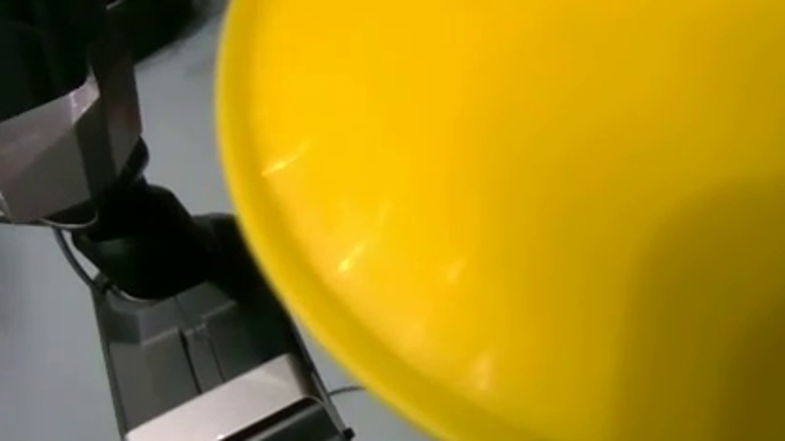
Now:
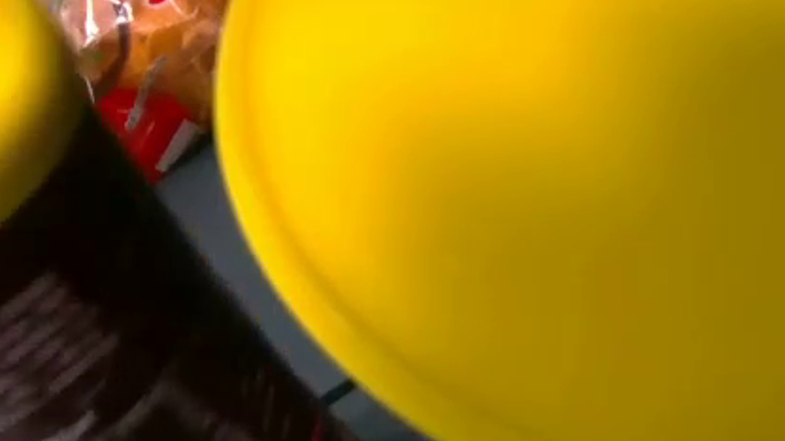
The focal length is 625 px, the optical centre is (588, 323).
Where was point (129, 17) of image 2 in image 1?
out of view
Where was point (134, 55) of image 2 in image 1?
out of view
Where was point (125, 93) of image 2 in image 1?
out of view
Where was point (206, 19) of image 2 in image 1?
out of view
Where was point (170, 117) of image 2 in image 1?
out of view
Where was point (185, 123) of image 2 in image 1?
out of view
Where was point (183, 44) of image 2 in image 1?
out of view
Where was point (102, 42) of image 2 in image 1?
out of view
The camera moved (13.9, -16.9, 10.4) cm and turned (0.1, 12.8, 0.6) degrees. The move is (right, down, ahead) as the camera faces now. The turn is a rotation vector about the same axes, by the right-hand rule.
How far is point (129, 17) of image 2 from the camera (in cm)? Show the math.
Match in image 1: out of view, so can't triangulate
Estimated depth ~ 29.4 cm
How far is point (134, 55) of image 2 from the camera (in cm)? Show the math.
Match in image 1: out of view, so can't triangulate
Estimated depth ~ 30.0 cm
